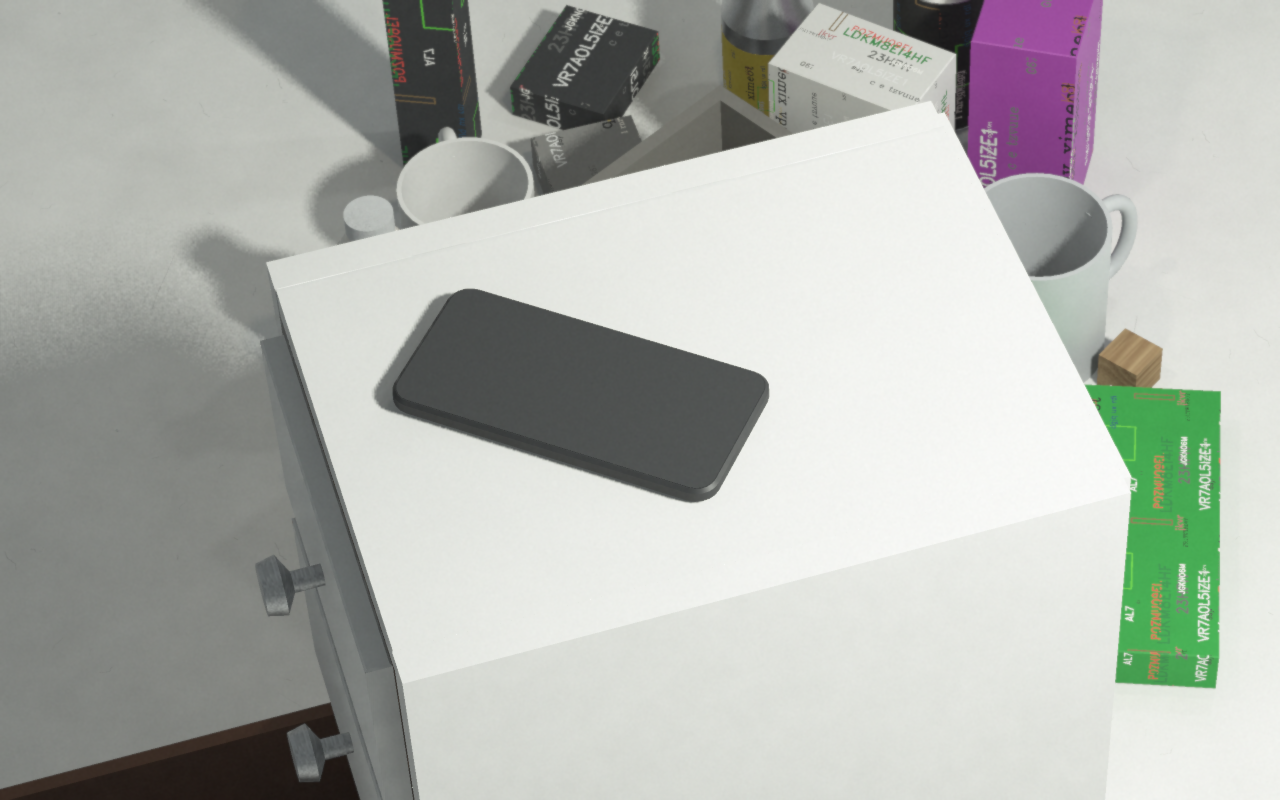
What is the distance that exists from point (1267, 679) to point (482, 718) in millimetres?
735

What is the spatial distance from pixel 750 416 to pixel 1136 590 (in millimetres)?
618

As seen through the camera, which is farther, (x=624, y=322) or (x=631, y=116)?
(x=631, y=116)

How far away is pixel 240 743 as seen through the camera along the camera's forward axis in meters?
1.889

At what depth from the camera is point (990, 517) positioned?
1583 millimetres

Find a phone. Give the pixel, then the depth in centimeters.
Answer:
[582, 394], 162.9 centimeters

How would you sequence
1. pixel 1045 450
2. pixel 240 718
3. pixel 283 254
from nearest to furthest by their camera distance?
pixel 1045 450 → pixel 240 718 → pixel 283 254

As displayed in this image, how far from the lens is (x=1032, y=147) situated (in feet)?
7.676

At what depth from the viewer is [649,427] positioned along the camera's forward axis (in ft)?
5.298

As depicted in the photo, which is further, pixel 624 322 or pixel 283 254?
pixel 283 254

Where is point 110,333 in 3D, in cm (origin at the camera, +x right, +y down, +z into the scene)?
(-33.6, -4.2, 238.9)

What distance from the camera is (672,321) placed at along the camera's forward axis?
5.467 ft

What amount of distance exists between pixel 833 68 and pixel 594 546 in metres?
0.770

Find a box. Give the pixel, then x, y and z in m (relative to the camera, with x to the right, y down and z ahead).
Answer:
(584, 70), at (-0.037, -0.218, 2.490)

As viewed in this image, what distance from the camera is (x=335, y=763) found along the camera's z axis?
1.923 metres

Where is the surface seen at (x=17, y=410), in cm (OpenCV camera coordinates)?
(-38.9, 0.7, 234.9)

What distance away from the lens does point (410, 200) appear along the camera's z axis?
237.5cm

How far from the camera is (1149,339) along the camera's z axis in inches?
92.38

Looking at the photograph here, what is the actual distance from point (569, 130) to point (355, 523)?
890 mm
